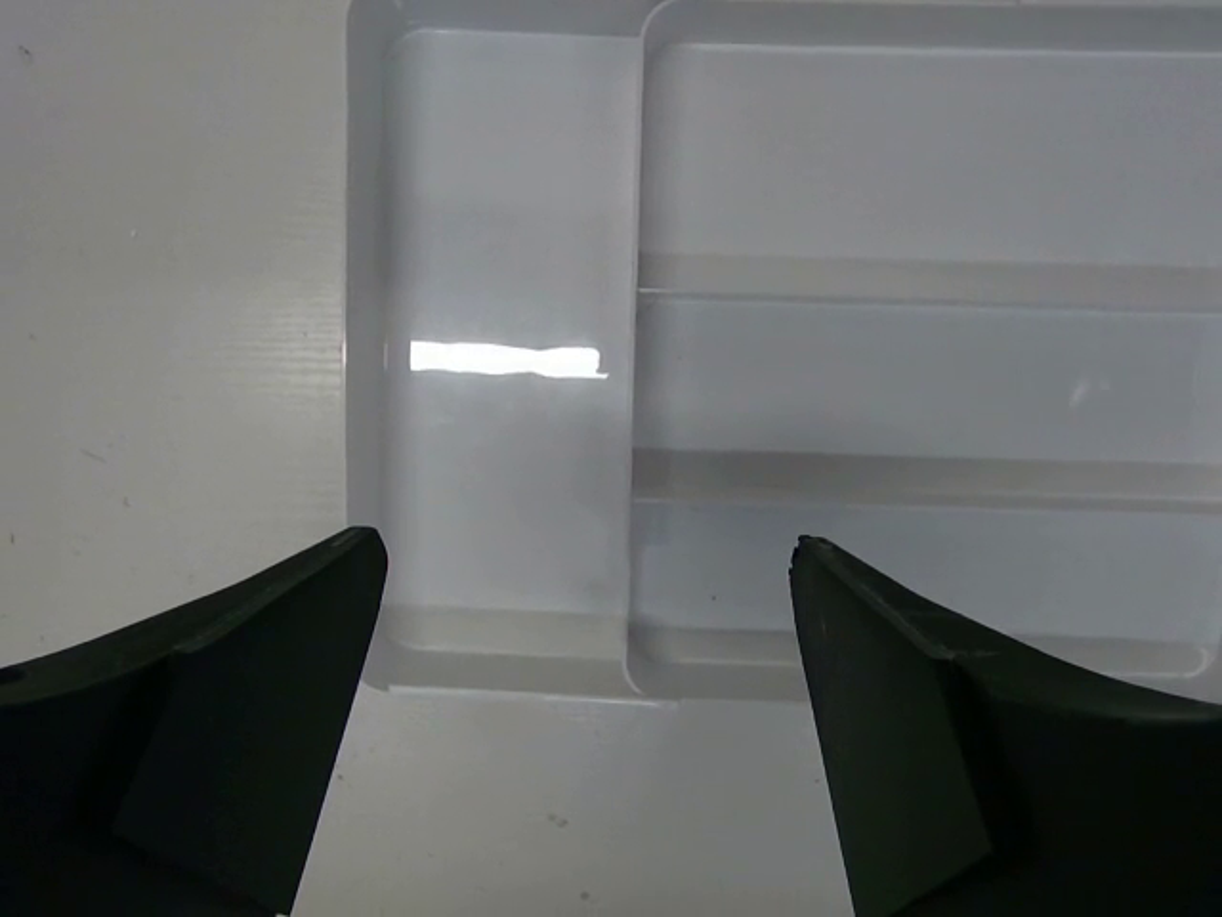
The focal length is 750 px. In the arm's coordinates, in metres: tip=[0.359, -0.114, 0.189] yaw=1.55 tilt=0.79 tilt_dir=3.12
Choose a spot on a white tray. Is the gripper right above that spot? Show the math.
White tray: at (718, 281)
Going straight down, the gripper lands at: (599, 467)
Gap right in the picture ~ 0.049 m
Gap up in the picture ~ 0.078 m
Picture right, in the arm's axes = (cos(yaw), sin(yaw)) = (cos(1.55), sin(1.55)) = (0.021, 1.000)
Picture up, in the arm's axes = (-sin(yaw), cos(yaw)) = (-1.000, 0.021)
Move = gap right * picture right + gap up * picture up = 0.049 * (0.021, 1.000) + 0.078 * (-1.000, 0.021) = (-0.077, 0.051) m
Target = tip + move = (0.359, -0.114) + (-0.077, 0.051) = (0.282, -0.063) m
Distance to move = sqrt((-0.077)**2 + 0.051**2) = 0.092 m
Lined up (within 0.02 m)? 0.092 >= 0.02, so no
